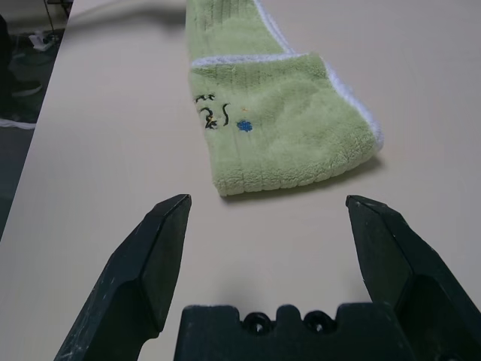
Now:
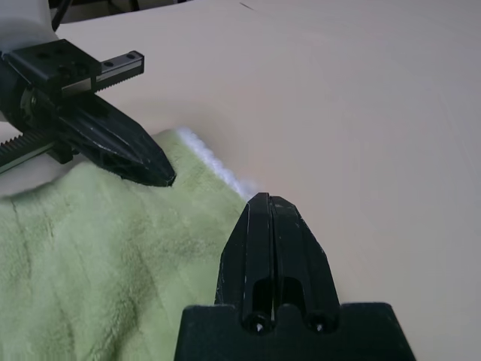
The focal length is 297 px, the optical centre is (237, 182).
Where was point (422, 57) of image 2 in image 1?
out of view
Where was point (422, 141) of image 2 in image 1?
out of view
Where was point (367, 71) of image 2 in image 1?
[467, 34]
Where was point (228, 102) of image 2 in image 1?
[337, 39]
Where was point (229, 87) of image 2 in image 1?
[340, 30]
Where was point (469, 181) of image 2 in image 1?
out of view
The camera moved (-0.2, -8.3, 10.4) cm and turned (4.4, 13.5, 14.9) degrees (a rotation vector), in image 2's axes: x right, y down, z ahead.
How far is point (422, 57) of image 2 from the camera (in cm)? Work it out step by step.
Match in image 1: out of view, so can't triangulate
Depth by eye ≈ 32.7 cm
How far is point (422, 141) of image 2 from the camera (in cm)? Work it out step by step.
Match in image 1: out of view, so can't triangulate
Depth by eye ≈ 22.0 cm
